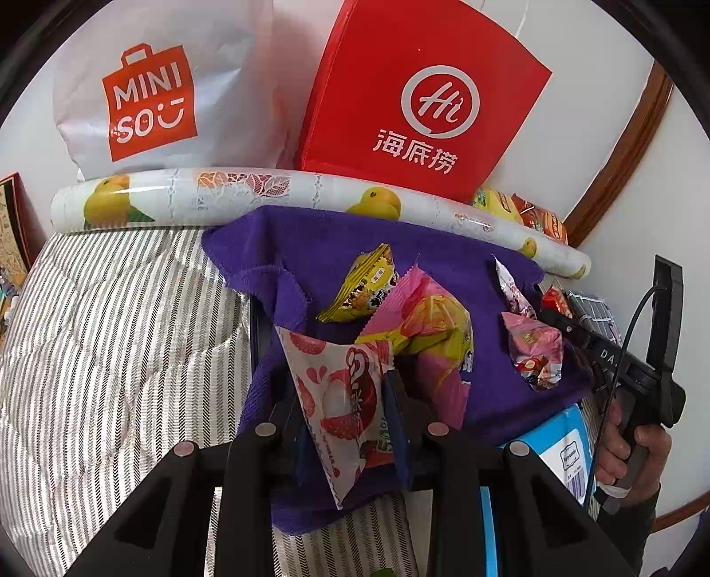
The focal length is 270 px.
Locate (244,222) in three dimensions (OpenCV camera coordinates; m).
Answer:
(-0.084, -0.068, 0.197)

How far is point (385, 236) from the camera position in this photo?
24.9 centimetres

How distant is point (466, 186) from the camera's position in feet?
0.964

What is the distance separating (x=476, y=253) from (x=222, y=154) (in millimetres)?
285

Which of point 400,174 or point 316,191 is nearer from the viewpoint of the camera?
point 316,191

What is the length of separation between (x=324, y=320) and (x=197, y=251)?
0.126 metres

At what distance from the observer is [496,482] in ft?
0.197

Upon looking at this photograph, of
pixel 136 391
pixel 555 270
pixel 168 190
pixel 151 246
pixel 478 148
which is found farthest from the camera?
pixel 555 270

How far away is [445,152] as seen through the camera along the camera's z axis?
9.90 inches

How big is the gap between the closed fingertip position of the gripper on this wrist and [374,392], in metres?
0.024

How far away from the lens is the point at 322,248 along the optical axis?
22.8 cm

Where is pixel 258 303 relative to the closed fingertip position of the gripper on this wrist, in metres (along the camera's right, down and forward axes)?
(-0.056, -0.038, 0.032)

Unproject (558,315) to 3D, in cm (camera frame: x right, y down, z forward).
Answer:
(19.5, 0.6, 20.2)

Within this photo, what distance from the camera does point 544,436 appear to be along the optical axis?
0.133 metres

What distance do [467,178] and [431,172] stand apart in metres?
0.052

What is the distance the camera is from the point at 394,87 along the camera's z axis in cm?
18.7

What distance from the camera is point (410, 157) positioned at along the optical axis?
0.842 ft

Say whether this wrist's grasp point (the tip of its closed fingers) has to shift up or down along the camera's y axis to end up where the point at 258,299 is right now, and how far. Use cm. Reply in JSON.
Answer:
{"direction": "up", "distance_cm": 4.0}

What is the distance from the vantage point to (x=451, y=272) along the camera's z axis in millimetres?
281

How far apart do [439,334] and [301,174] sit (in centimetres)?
17.0

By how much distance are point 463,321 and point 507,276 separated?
173 mm

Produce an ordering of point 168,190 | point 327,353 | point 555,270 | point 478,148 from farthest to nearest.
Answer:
point 555,270 → point 478,148 → point 168,190 → point 327,353

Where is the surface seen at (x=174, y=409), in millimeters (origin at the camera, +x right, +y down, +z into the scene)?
(-108, 62, 133)

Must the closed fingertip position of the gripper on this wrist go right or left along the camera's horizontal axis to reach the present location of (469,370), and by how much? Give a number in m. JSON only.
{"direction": "right", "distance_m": 0.074}

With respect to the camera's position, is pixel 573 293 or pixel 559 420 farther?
pixel 573 293

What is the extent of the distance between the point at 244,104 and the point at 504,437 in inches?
12.41

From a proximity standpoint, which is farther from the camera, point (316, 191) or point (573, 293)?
point (573, 293)
